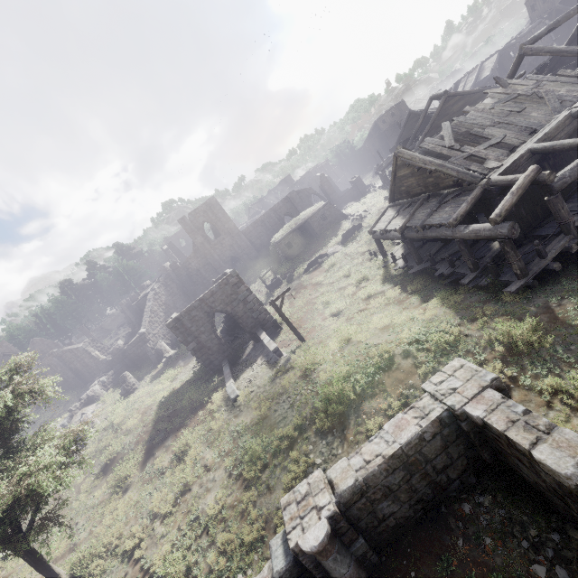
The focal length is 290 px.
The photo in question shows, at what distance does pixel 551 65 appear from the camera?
64.8ft

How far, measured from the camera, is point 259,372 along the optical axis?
53.8 feet

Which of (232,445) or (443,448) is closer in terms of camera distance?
(443,448)

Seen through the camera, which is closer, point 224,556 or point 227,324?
point 224,556

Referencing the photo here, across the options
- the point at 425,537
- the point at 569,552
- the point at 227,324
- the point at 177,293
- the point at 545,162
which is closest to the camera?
the point at 569,552

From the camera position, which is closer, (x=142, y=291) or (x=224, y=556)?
(x=224, y=556)

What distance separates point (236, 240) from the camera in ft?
133

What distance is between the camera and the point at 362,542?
648 centimetres

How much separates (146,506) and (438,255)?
19662mm

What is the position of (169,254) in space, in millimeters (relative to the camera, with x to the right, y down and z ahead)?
(-18917, -5497, 45688)

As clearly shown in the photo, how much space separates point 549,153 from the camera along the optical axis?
1268 centimetres

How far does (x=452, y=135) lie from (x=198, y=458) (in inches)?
815

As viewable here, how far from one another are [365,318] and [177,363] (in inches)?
803

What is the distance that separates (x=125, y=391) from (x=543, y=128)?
34.3m

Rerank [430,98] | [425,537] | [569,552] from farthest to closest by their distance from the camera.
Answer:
[430,98] > [425,537] > [569,552]

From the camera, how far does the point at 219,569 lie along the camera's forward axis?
28.5 feet

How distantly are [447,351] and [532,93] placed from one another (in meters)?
14.3

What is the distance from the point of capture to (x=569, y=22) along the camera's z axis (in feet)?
127

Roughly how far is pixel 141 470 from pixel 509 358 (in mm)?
17652

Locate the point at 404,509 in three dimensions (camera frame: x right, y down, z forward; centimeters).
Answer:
(276, 530, 693)

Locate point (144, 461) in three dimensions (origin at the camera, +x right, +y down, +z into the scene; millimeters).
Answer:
(-7841, 9355, 15633)

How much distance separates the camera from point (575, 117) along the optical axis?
1250cm

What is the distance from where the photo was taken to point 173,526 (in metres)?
11.1
